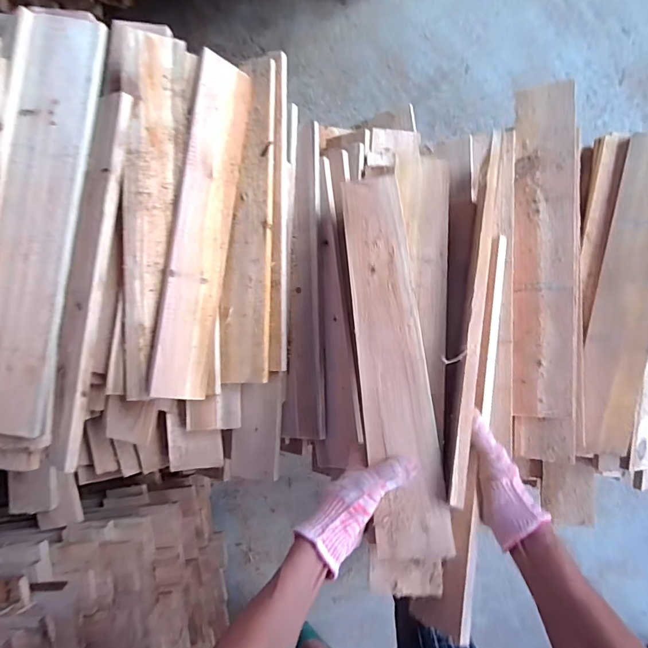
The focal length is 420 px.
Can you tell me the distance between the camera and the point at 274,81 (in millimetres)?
649

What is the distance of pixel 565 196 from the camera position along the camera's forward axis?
2.049ft

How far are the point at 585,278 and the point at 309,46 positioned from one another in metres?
0.879

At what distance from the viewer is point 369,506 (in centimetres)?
44.9

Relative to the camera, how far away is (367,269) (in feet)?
1.835

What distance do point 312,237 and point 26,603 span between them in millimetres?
647

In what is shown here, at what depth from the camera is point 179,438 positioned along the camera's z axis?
665mm

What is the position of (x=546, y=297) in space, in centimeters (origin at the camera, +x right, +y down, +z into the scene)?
(33.3, -4.0, 63.1)

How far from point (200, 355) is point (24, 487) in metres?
0.441

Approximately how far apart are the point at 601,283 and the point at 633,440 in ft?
0.794

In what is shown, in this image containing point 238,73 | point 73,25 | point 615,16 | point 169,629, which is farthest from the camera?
point 615,16

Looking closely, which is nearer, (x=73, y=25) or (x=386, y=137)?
(x=73, y=25)

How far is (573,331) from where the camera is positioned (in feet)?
2.010

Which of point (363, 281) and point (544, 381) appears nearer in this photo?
point (363, 281)

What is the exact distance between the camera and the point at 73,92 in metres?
0.495

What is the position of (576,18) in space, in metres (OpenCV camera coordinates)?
(0.603, -0.730, 1.006)

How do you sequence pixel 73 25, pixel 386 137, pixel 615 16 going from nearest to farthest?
pixel 73 25, pixel 386 137, pixel 615 16

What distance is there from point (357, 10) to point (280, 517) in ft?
4.369

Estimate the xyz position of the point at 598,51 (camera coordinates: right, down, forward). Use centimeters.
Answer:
(65.4, -65.0, 100.5)

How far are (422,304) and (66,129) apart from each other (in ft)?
1.588

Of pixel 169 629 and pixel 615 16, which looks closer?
pixel 169 629

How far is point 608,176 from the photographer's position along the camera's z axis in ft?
2.125

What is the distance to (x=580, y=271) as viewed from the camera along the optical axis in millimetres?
661
